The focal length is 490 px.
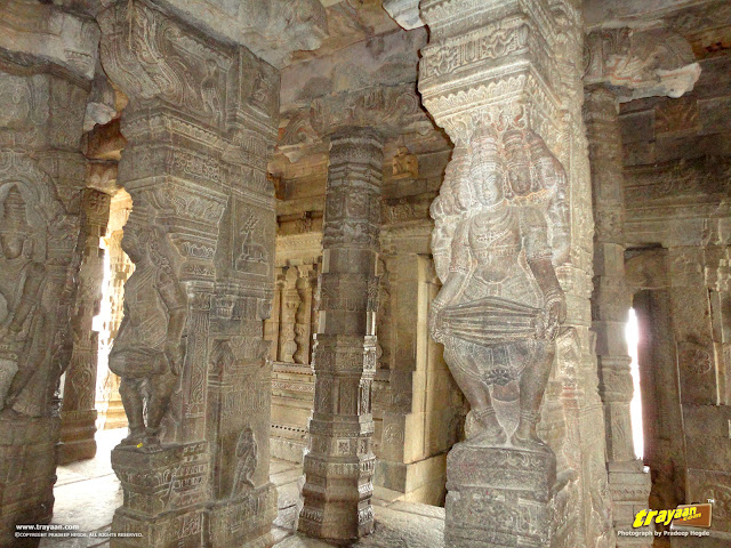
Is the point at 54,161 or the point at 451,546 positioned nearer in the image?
the point at 451,546

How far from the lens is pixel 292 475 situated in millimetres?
8031

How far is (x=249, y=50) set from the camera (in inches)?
176

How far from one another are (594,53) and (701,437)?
5119mm

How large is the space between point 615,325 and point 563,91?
2.92 meters

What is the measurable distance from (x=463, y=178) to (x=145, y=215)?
7.92 feet

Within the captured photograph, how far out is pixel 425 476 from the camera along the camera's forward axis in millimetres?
8320

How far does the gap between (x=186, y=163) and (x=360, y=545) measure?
412 cm

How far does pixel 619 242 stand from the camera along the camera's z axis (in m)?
5.63

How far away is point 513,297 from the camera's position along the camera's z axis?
9.77 ft

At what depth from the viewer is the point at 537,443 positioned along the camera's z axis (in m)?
2.83

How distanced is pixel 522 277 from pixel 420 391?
6029 millimetres

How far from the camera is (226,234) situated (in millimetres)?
4164

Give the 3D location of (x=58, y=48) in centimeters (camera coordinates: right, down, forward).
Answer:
(-300, -221, 483)

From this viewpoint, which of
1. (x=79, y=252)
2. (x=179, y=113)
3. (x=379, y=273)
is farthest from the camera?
(x=379, y=273)

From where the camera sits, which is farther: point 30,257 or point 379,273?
point 379,273

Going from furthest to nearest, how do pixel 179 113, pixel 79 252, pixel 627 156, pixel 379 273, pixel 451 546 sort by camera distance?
pixel 379 273 → pixel 627 156 → pixel 79 252 → pixel 179 113 → pixel 451 546

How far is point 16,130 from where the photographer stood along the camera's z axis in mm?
4641

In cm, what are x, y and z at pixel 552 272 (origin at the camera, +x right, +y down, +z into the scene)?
(112, -1, 296)

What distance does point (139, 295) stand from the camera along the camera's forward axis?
3688 millimetres

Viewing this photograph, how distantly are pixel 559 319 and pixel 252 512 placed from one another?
115 inches

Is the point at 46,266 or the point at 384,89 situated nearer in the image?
the point at 46,266

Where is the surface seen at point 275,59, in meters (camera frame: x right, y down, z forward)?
(-0.84, -2.02, 4.65)
